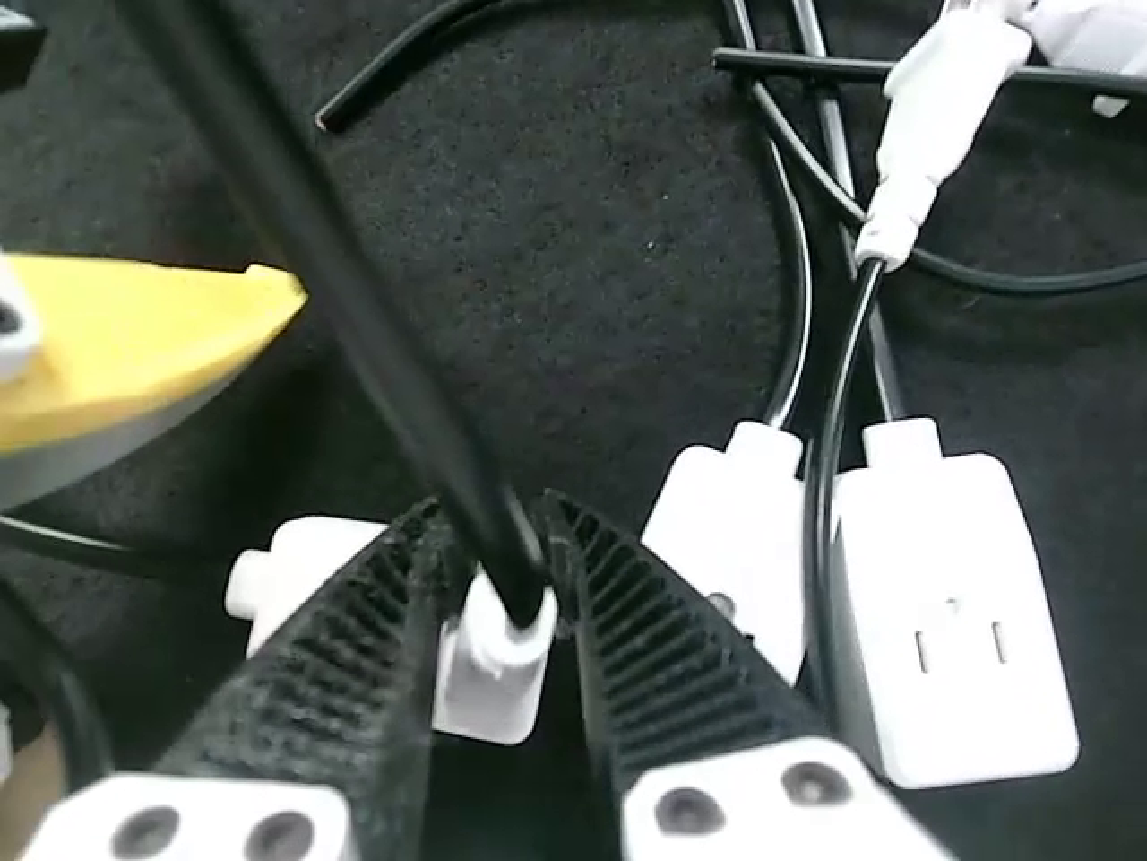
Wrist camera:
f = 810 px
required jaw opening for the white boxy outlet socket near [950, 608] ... 34 mm
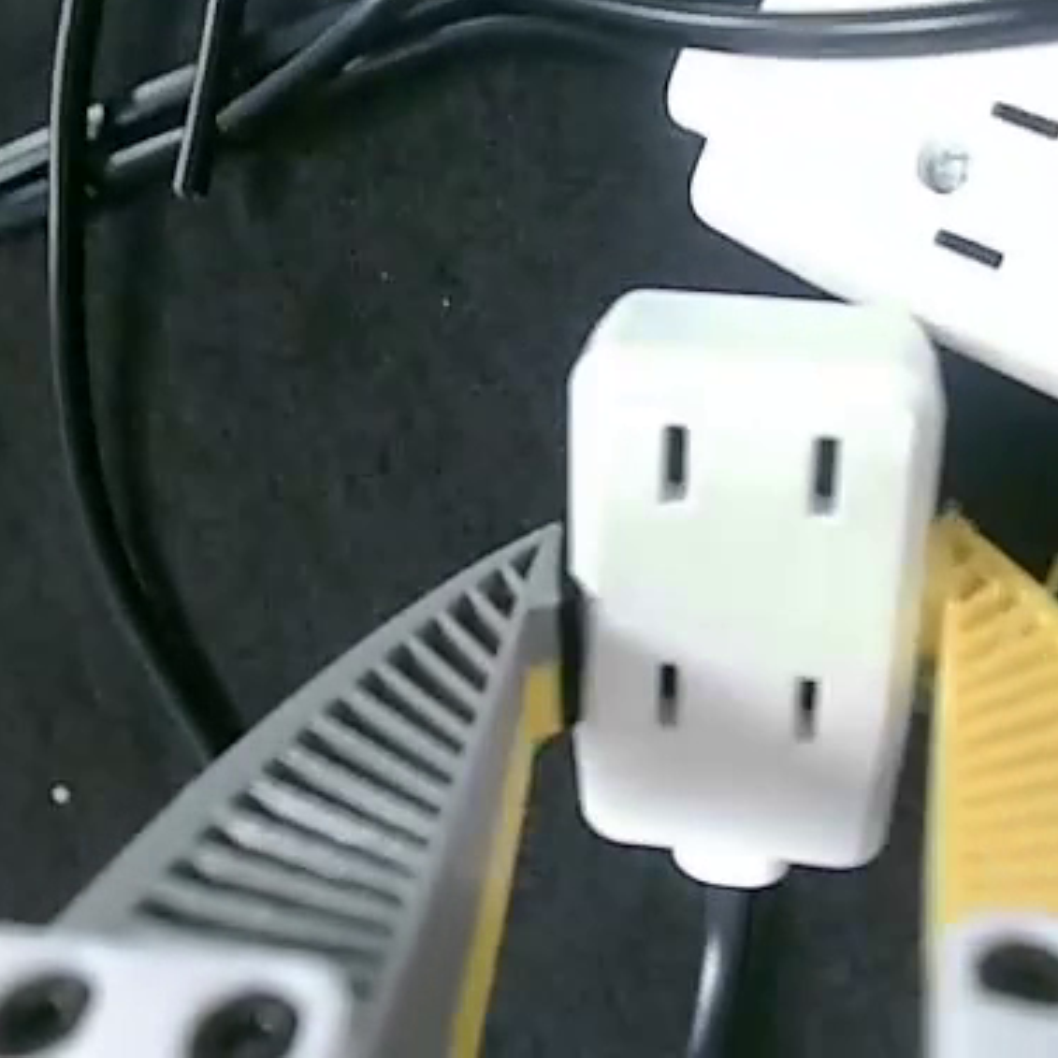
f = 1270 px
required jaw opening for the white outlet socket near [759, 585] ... 32 mm
